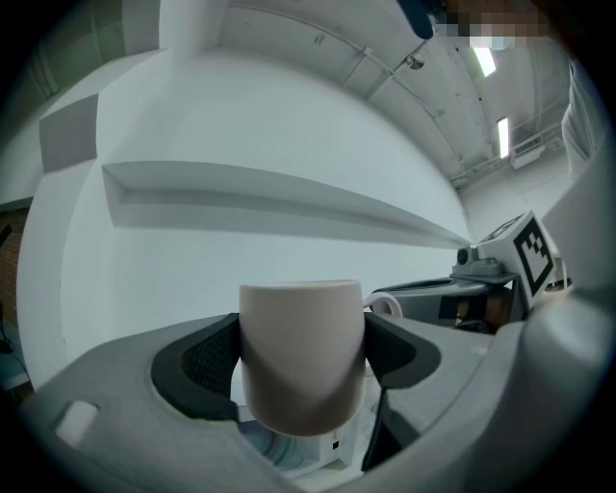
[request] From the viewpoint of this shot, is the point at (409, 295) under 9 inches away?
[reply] yes
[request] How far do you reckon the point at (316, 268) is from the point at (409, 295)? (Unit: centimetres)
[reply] 47.8 centimetres
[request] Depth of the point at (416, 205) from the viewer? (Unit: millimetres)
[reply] 828 millimetres
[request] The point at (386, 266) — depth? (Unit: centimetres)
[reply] 76.3 centimetres
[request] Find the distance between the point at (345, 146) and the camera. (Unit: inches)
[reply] 24.5 inches
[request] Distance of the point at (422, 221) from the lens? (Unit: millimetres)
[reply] 904 millimetres
